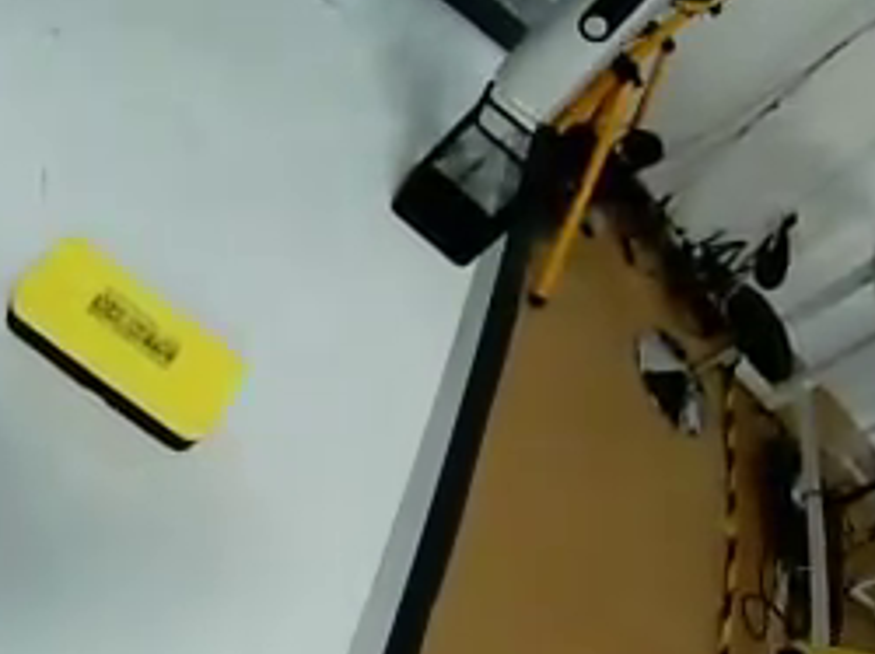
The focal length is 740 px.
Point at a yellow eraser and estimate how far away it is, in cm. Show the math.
Pixel: (85, 313)
Endpoints: (29, 272), (222, 412)
Apparent size = √((222 − 29)² + (412 − 272)²) = 238 px
Actual size ≈ 10.8 cm
Depth = focal length × actual size / apparent size = 740 × 10.8 / 238 = 33.6 cm
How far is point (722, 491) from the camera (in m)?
2.096
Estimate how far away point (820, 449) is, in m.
2.686
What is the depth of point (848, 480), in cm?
274.7
